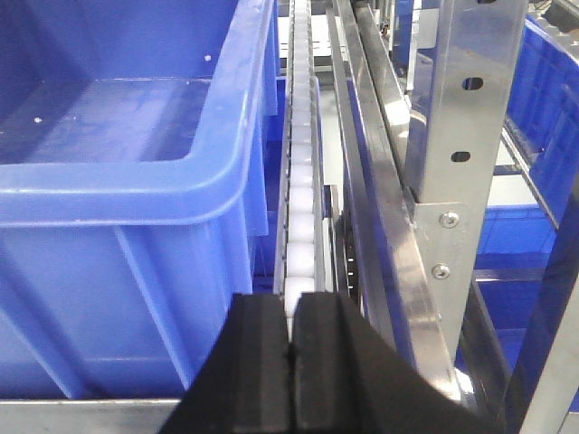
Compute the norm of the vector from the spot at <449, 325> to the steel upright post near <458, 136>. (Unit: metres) 0.189 m
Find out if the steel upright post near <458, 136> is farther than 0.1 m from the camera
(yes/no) yes
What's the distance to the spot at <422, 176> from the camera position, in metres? 0.307 m
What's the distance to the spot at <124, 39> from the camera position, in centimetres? 57.3 cm
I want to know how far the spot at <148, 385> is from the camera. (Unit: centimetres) 25.0 cm
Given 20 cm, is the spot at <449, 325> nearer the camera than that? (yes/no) no
